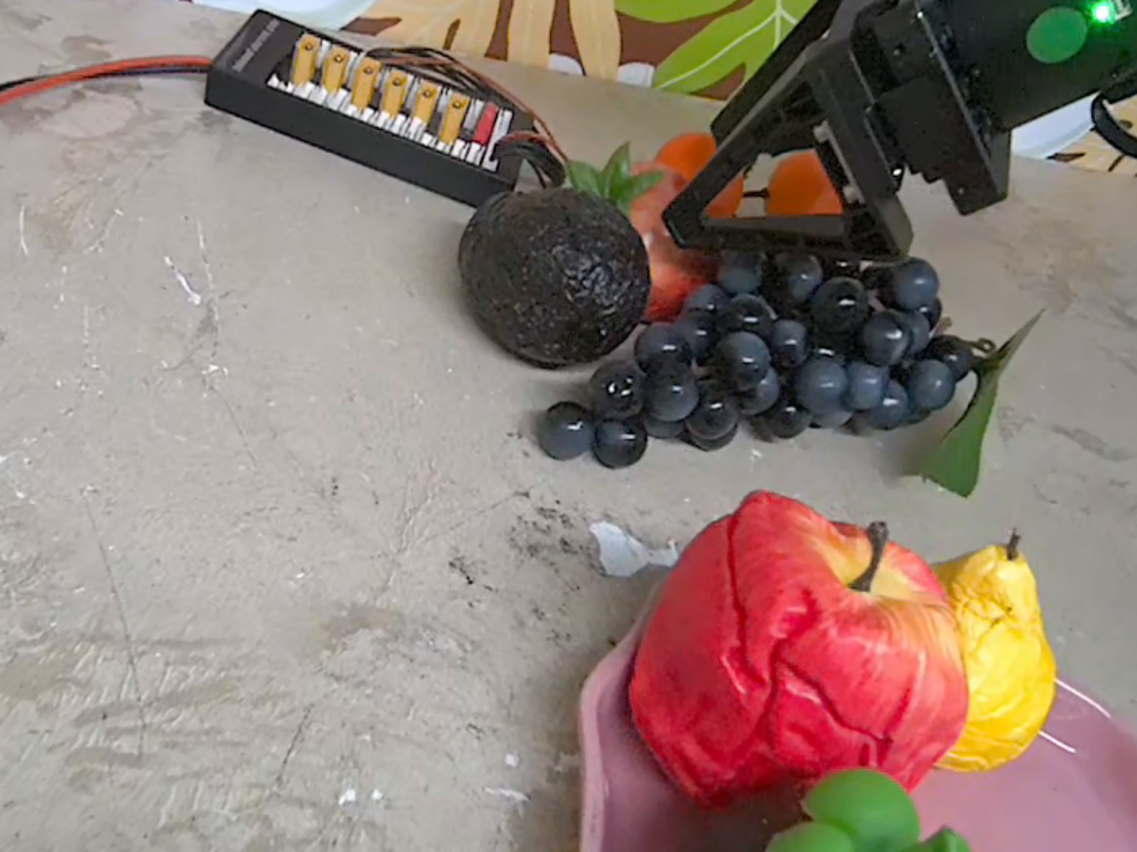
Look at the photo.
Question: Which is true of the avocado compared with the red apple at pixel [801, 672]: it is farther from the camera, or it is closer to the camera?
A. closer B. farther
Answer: B

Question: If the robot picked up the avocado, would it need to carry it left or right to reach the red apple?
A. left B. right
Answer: B

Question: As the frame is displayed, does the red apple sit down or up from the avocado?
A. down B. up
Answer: A

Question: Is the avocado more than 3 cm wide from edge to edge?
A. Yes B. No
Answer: A

